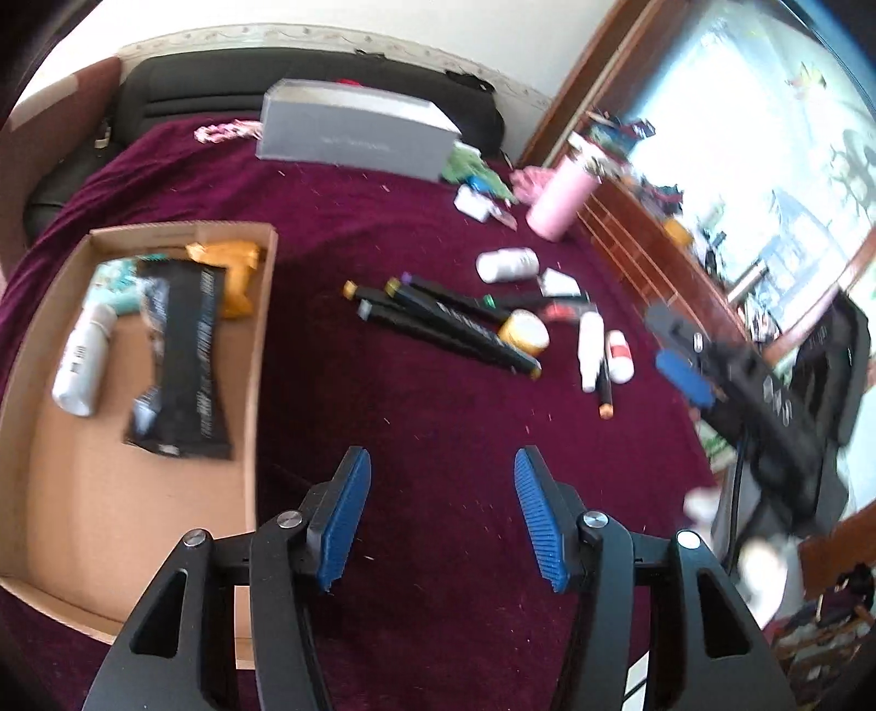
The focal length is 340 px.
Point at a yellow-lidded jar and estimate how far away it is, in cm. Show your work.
Position in the image: (523, 331)
Opposite edges: (506, 320), (548, 346)
Apparent span = sqrt((548 - 506)^2 + (346 - 320)^2) = 49 px
True span ≈ 4.5 cm
Distance = focal length * true span / apparent span = 340 * 4.5 / 49 = 31.2 cm
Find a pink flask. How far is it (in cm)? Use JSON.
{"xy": [562, 200], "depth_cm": 45.6}
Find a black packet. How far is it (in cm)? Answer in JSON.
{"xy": [186, 356], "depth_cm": 15.1}
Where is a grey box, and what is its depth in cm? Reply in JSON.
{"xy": [351, 132], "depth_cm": 36.4}
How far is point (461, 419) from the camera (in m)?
0.252
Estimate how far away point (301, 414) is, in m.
0.205
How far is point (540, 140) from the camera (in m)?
1.362
